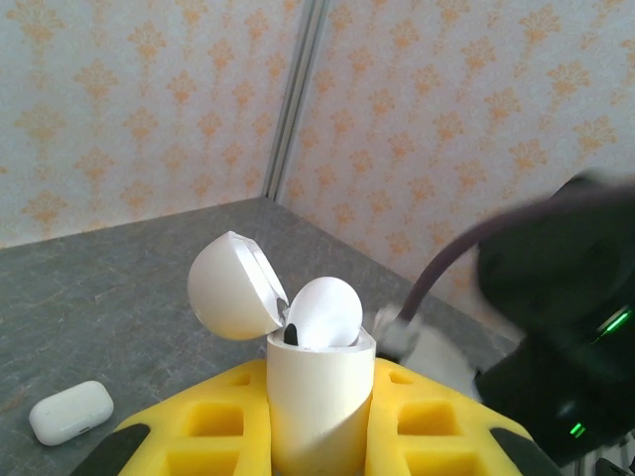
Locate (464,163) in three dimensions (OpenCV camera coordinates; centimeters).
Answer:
(27.2, -13.6, 69.6)

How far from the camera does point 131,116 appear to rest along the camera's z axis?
0.605 metres

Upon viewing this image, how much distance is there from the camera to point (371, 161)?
31.57 inches

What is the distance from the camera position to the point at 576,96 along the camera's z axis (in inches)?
22.92

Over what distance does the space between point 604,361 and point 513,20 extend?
635 mm

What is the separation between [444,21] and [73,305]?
71.0 centimetres

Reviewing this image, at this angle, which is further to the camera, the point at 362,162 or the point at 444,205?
the point at 362,162

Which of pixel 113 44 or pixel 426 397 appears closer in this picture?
pixel 426 397

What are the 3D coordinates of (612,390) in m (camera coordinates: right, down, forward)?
(0.134, 0.068, 0.172)

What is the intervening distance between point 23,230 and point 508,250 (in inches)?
24.94

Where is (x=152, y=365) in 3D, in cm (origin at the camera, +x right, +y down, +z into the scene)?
(-17.4, 13.8, 42.2)

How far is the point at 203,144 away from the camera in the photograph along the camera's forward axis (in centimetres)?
74.7

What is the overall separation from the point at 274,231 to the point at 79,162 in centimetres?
35.2

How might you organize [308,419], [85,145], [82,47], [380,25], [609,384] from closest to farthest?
[308,419] → [609,384] → [82,47] → [85,145] → [380,25]

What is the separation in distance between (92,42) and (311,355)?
0.607m

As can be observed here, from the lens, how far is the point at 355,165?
2.708ft

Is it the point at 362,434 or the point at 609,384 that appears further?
the point at 609,384

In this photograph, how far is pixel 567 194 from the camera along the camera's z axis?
152 millimetres

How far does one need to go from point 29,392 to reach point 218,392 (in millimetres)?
394

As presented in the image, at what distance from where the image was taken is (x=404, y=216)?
0.787m

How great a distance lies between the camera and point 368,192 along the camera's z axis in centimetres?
82.1

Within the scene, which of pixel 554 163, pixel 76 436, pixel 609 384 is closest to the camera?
pixel 609 384

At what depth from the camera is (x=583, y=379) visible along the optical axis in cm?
17.8
